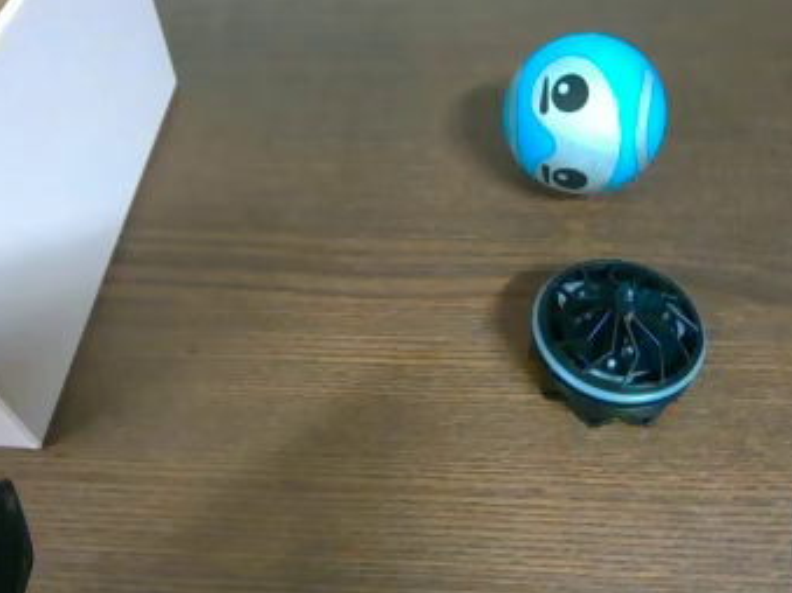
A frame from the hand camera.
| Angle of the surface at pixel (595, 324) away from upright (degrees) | 82 |
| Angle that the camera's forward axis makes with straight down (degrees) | 37 |
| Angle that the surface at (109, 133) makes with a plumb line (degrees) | 0 |
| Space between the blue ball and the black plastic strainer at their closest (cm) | 3.9 |
